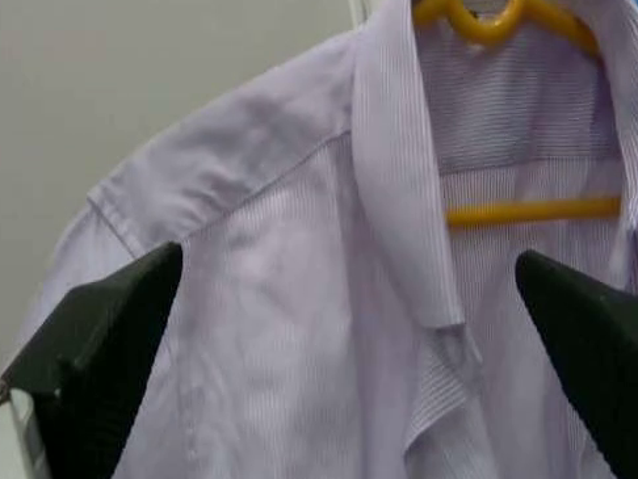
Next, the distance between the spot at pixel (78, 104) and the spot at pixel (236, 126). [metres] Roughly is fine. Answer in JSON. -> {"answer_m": 0.48}
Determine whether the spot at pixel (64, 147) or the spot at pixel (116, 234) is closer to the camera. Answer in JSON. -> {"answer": "spot at pixel (116, 234)"}
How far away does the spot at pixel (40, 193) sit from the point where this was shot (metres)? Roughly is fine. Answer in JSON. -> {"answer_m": 0.54}
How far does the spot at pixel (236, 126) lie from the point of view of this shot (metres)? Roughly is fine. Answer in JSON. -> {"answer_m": 0.25}
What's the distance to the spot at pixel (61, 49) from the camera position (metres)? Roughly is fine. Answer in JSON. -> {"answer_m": 0.60}
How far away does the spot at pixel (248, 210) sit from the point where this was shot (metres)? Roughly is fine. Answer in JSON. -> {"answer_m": 0.25}
